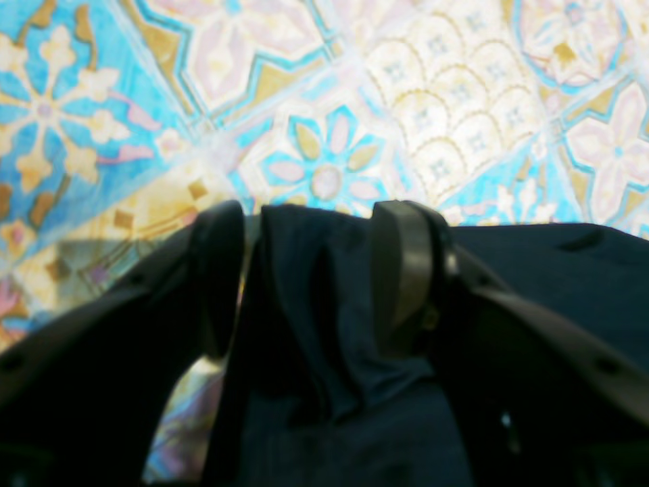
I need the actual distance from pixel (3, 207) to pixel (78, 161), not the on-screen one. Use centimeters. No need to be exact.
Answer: Roughly 3 centimeters
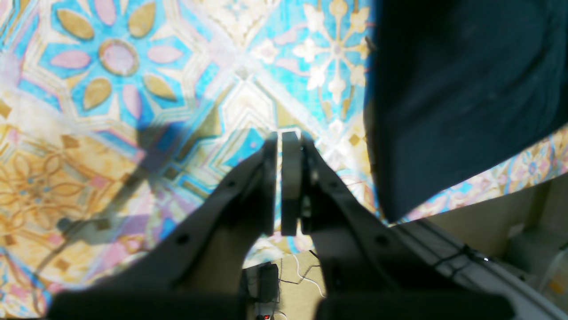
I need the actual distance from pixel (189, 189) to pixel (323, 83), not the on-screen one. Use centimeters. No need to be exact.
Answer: Roughly 11 centimeters
